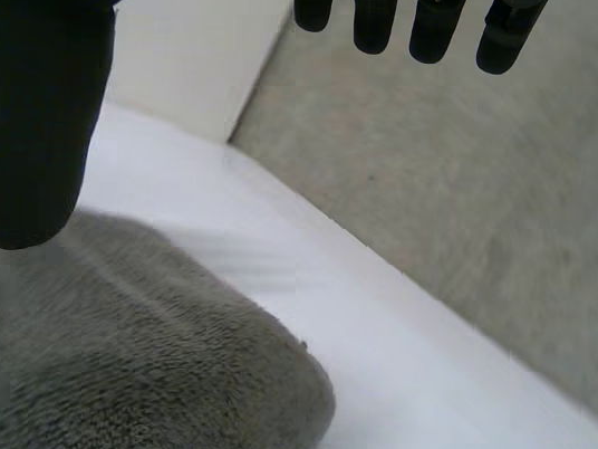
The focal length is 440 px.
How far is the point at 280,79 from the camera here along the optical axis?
2.980ft

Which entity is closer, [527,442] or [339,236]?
[527,442]

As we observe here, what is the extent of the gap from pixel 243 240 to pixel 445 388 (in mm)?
247

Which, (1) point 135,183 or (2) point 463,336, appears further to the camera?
(2) point 463,336

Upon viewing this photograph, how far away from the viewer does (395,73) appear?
2.444 feet

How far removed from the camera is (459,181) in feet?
2.183

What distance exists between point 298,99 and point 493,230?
0.451m

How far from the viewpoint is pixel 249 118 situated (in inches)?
37.64

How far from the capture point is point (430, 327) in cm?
53.4

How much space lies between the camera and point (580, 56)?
577 millimetres

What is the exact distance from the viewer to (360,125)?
2.559 ft

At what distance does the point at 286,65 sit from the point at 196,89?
19.4 centimetres

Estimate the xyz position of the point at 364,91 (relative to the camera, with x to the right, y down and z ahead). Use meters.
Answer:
(0.117, -0.239, 0.781)

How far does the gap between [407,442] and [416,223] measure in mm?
441

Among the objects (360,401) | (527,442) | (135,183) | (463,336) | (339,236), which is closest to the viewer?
(360,401)

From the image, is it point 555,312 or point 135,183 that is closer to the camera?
point 135,183

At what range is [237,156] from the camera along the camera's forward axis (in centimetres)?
88.3

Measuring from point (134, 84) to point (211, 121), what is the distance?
0.616 ft

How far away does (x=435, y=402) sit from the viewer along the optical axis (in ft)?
1.223

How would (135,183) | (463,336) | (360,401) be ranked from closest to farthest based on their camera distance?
(360,401) → (135,183) → (463,336)

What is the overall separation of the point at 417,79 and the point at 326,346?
0.520 meters

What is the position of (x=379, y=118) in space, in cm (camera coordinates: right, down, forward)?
(14.0, -18.3, 75.7)

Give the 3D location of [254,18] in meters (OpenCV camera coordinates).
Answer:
(-0.087, -0.407, 0.850)
